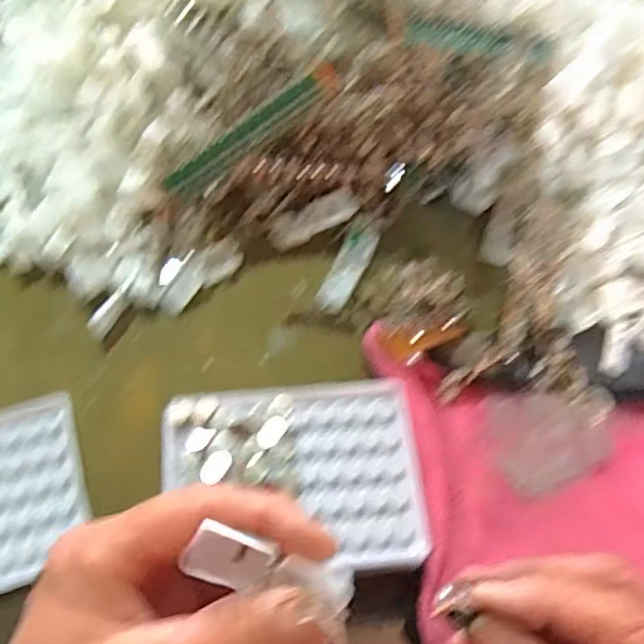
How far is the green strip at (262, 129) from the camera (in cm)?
38.5
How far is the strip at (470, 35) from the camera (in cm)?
39.0
